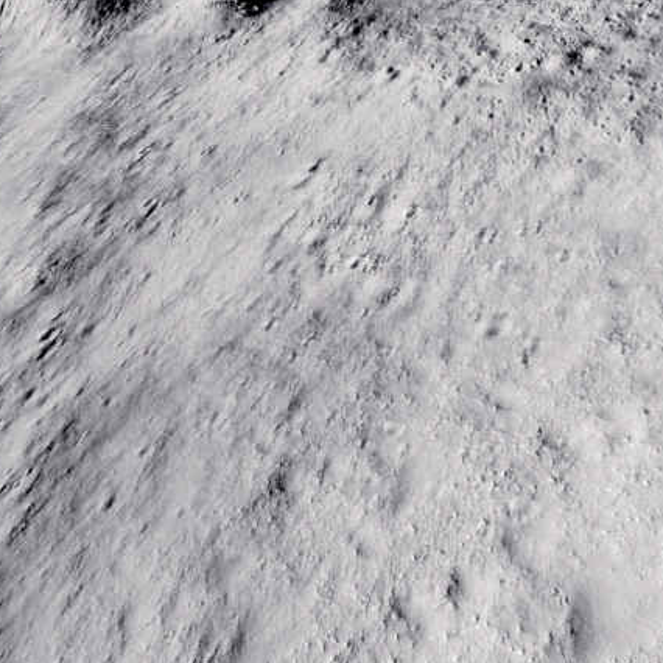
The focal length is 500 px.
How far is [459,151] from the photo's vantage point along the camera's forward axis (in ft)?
62.0

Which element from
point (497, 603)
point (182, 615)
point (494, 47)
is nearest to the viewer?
point (497, 603)

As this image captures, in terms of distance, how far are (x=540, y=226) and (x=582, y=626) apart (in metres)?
10.7

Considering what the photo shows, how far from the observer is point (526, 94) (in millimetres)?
19728

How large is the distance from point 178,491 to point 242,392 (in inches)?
125

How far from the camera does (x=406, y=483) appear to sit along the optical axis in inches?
387

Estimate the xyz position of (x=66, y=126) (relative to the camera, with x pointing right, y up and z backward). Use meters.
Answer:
(-20.39, 15.52, -43.24)

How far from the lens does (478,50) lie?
24.6m

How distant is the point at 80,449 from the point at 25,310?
10348mm

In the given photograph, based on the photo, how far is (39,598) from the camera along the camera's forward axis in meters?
11.0

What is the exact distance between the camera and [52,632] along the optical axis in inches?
403

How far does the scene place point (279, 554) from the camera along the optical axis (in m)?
9.78

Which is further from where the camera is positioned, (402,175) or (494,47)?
(494,47)

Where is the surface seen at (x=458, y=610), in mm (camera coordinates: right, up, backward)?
(2070, -4562, -7468)

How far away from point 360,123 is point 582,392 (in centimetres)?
1826

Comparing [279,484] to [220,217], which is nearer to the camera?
[279,484]

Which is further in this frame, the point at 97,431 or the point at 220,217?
the point at 220,217

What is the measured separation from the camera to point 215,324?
17083 mm

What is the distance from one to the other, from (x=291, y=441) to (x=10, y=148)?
4430 centimetres

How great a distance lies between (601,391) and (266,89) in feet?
95.6

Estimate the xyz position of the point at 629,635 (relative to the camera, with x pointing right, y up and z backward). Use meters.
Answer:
(4.13, -4.20, -6.09)

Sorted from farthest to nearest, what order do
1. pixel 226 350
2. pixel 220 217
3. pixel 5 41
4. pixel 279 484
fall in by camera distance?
pixel 5 41
pixel 220 217
pixel 226 350
pixel 279 484

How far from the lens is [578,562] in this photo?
7.15 metres
